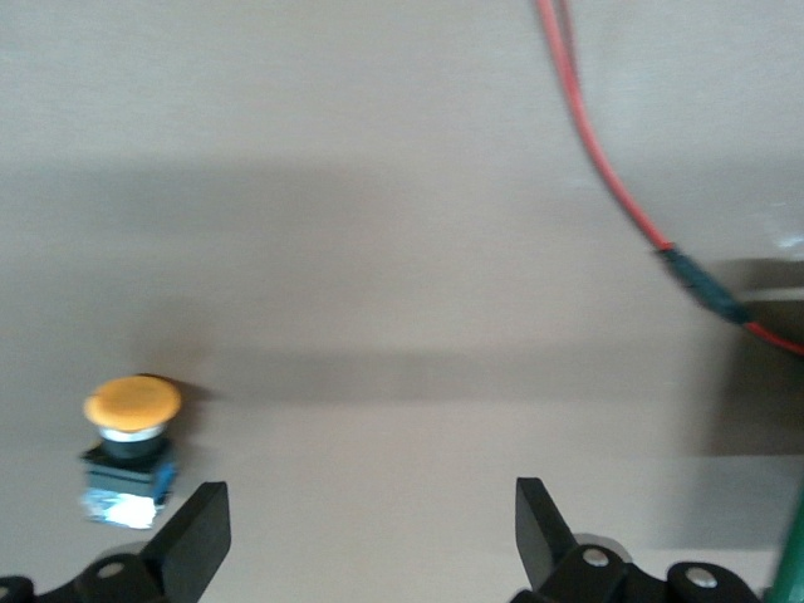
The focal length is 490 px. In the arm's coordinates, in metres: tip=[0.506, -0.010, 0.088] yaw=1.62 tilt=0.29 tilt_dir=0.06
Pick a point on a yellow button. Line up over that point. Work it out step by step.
Yellow button: pixel (138, 402)
Where the gripper would land: (384, 357)
Gap right in the picture ≈ -0.122 m
Gap up in the picture ≈ -0.011 m
Picture right, in the arm's axes = (cos(yaw), sin(yaw)) = (cos(1.62), sin(1.62)) = (-0.049, 0.999)
Picture up, in the arm's axes = (-sin(yaw), cos(yaw)) = (-0.999, -0.049)
Move = gap right × picture right + gap up × picture up = -0.122 × (-0.049, 0.999) + (-0.011) × (-0.999, -0.049) = (0.017, -0.121) m
Goal = tip + move = (0.506, -0.010) + (0.017, -0.121) = (0.523, -0.131) m
Distance to move = √(0.017² + (-0.121)²) = 0.122 m
Lined up before moving (within 0.02 m)? 0.122 ≥ 0.02, so no
